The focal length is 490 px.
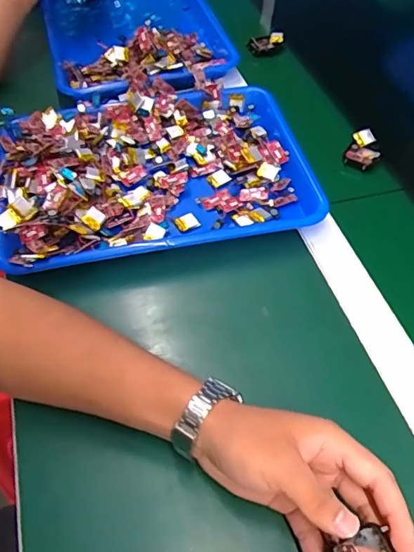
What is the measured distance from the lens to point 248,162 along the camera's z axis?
1.797 feet

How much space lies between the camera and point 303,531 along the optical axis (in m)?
0.321

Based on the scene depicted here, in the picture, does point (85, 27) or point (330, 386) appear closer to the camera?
point (330, 386)

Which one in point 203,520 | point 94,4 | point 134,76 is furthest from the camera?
point 94,4

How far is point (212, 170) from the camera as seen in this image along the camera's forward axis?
556mm

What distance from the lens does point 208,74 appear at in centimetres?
66.3

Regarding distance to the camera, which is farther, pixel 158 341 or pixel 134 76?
pixel 134 76

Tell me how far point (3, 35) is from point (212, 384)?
2.123ft

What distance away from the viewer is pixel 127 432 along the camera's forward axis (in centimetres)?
37.1

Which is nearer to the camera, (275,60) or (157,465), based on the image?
(157,465)

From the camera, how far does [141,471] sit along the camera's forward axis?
362mm

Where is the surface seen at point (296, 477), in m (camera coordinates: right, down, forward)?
(0.053, 0.119, 0.290)

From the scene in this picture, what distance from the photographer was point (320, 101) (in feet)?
2.730

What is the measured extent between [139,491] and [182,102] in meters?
0.436

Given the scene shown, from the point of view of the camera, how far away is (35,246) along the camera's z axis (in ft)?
1.558

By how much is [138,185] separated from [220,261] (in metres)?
0.129

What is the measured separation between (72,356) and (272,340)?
17.4cm

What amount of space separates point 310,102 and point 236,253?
43.7 centimetres

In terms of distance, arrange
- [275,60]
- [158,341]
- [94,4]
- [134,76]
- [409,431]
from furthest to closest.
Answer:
[94,4] > [275,60] > [134,76] > [158,341] > [409,431]

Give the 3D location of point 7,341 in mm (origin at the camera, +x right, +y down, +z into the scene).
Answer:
(-144, 48, 352)

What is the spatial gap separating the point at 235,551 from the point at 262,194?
0.340 metres

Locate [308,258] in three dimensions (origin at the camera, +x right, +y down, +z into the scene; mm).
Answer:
(101, -18, 489)

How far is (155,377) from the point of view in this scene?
340 millimetres
